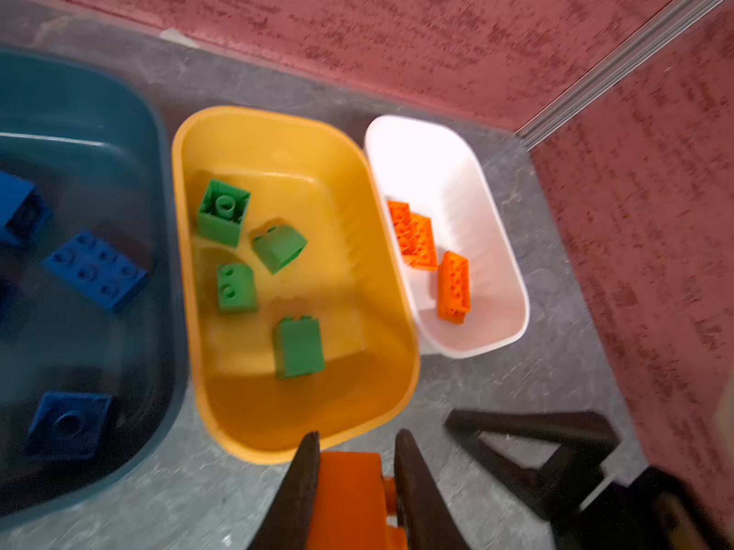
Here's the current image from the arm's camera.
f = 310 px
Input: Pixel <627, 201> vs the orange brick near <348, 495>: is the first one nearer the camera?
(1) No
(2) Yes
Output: 1
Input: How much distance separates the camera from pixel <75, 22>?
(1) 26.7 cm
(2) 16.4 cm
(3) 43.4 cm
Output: 1
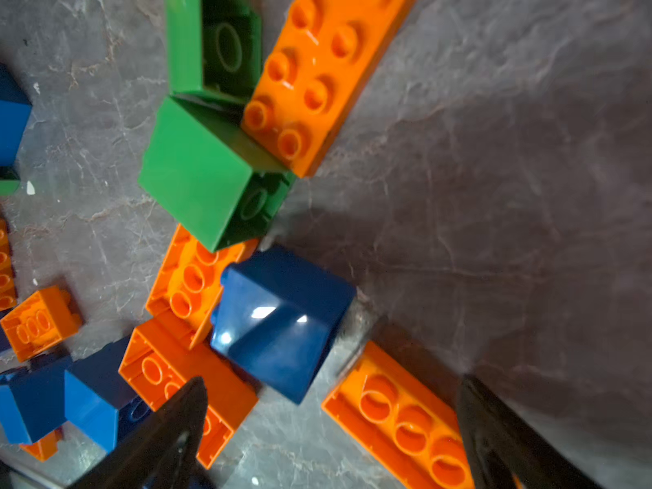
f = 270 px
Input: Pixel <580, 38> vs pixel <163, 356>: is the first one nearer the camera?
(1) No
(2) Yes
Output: 2
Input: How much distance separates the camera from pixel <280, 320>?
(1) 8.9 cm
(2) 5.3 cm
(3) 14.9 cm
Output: 1
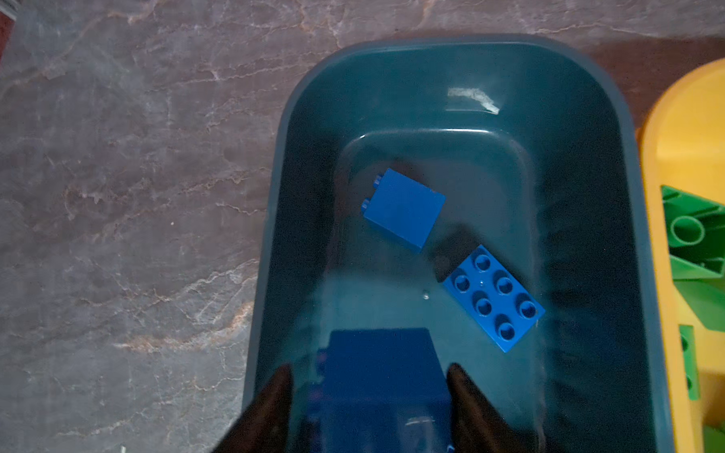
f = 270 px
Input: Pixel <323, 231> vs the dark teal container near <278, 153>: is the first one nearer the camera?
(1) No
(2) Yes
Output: 1
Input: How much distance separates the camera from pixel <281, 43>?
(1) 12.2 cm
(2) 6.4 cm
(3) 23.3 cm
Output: 3
